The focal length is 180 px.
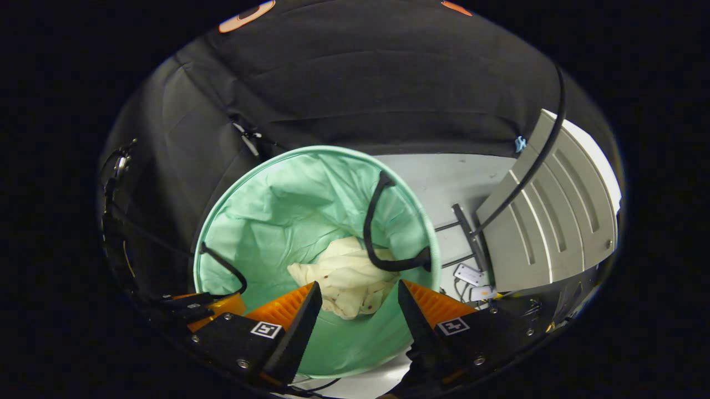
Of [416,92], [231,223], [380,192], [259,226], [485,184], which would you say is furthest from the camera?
[485,184]

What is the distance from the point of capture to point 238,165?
26.72 inches

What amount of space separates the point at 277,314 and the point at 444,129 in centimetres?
102.2

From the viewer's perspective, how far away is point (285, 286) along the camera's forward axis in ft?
1.310

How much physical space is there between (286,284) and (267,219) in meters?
0.218

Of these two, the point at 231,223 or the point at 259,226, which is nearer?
the point at 231,223

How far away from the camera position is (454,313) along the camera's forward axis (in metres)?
0.074

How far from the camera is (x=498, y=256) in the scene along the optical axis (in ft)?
1.462

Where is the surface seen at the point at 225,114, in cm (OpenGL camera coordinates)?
(-62.7, 48.6, -56.5)

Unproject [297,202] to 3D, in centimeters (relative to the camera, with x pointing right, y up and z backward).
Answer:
(-12.5, 0.3, -35.8)

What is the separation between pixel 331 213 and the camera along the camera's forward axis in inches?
14.98

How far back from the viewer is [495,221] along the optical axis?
1.561ft

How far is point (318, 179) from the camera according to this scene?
306 millimetres

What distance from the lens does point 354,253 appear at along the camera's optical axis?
401 millimetres

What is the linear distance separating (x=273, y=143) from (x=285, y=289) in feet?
2.690

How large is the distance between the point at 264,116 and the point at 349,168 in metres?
0.773

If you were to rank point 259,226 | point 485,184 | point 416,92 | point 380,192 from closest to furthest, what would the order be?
point 380,192 → point 259,226 → point 416,92 → point 485,184

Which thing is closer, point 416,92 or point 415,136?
point 416,92

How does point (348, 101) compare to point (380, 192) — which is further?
point (348, 101)

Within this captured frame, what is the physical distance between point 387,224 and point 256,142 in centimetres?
91.3

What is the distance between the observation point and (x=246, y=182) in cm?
28.2

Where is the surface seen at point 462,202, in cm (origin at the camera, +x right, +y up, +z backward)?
(48.8, 0.7, -71.1)

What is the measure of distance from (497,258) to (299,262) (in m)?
0.664
